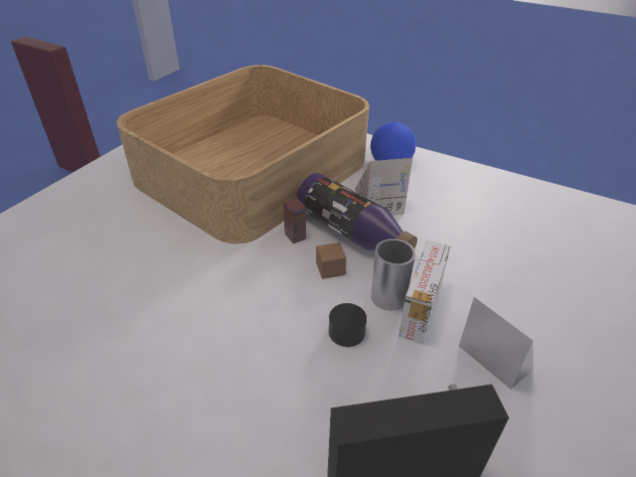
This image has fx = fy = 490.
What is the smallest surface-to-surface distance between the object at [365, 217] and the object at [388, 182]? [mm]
10
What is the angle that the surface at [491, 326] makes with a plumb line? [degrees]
0
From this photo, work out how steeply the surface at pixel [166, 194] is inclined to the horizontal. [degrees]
90
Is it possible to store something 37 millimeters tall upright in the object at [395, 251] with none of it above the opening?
Yes
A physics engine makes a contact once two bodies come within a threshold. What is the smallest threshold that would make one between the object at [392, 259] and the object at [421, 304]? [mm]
4
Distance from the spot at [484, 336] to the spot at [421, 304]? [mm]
63
